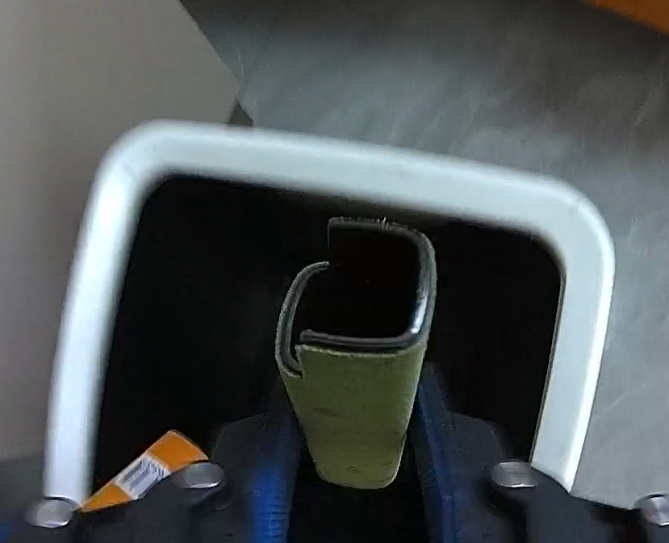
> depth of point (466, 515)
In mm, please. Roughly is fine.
About 70 mm.
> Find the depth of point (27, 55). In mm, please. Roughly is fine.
Somewhere near 198 mm.
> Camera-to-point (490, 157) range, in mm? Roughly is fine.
Around 465 mm.
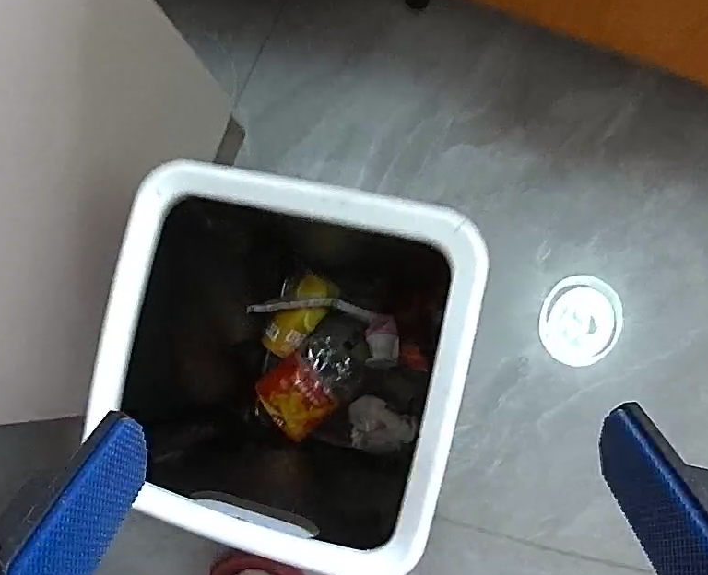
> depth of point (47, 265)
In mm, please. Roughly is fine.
About 358 mm.
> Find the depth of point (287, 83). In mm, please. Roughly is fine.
Somewhere near 644 mm.
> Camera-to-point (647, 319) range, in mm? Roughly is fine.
Around 553 mm.
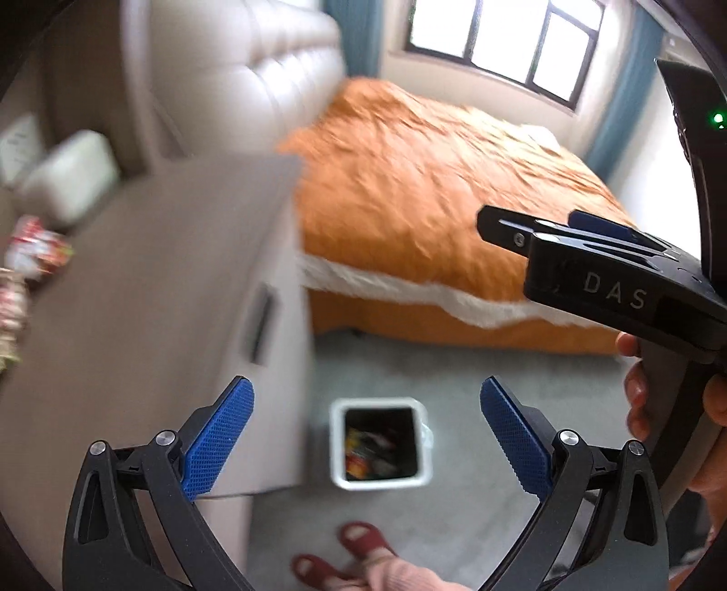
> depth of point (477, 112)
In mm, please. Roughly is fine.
About 1502 mm.
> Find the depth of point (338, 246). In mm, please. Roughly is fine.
Somewhere near 615 mm.
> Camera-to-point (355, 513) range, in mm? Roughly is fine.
Around 692 mm.
